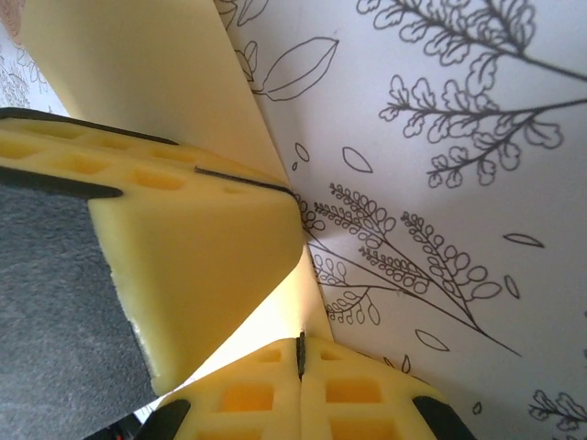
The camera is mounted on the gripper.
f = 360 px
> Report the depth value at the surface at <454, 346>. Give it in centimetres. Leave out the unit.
6.5
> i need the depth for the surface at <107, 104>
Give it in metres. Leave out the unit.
0.123
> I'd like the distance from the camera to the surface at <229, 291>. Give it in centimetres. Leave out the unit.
6.3
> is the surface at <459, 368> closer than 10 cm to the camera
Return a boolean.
True
